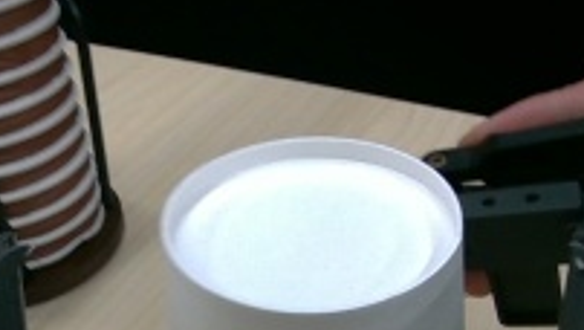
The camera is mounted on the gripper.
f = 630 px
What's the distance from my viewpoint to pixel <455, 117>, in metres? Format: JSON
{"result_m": 0.438}
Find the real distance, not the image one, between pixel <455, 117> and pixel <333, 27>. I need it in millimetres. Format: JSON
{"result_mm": 327}
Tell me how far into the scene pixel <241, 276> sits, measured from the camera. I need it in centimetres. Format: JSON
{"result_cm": 10.3}
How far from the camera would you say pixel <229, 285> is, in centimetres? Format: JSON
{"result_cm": 10.2}
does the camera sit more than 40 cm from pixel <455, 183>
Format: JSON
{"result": false}
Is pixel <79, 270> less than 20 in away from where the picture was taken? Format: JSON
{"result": true}
